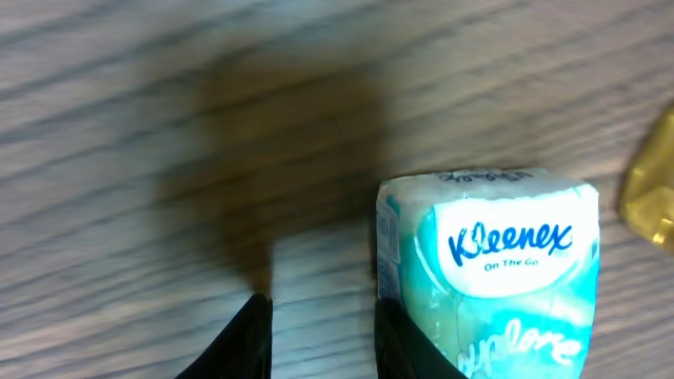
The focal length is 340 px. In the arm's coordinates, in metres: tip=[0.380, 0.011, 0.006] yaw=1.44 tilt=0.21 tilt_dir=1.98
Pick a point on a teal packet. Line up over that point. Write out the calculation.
Teal packet: pixel (488, 232)
Spot straight below the gripper: (326, 288)
Offset right in the picture: about 0.031 m
Offset up in the picture: about 0.030 m
Picture right, in the arm's axes = (cos(yaw), sin(yaw)) = (cos(1.44), sin(1.44)) = (0.130, 0.991)
Picture up, in the arm's axes = (-sin(yaw), cos(yaw)) = (-0.991, 0.130)
Move = offset right * picture right + offset up * picture up = 0.031 * (0.130, 0.991) + 0.030 * (-0.991, 0.130) = (-0.026, 0.035) m
Goal = tip + move = (0.380, 0.011) + (-0.026, 0.035) = (0.354, 0.046) m
Distance to move = sqrt((-0.026)^2 + 0.035^2) = 0.044 m
Lined up before the move (within 0.02 m)? 0.044 >= 0.02, so no
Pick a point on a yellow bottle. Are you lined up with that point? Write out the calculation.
Yellow bottle: pixel (647, 199)
Spot straight below the gripper: (326, 288)
Offset right in the picture: about 0.101 m
Offset up in the picture: about 0.026 m
Picture right, in the arm's axes = (cos(yaw), sin(yaw)) = (cos(1.44), sin(1.44)) = (0.130, 0.991)
Picture up, in the arm's axes = (-sin(yaw), cos(yaw)) = (-0.991, 0.130)
Move = offset right * picture right + offset up * picture up = 0.101 * (0.130, 0.991) + 0.026 * (-0.991, 0.130) = (-0.013, 0.103) m
Goal = tip + move = (0.380, 0.011) + (-0.013, 0.103) = (0.367, 0.114) m
Distance to move = sqrt((-0.013)^2 + 0.103^2) = 0.104 m
Lined up (within 0.02 m)? 0.104 >= 0.02, so no
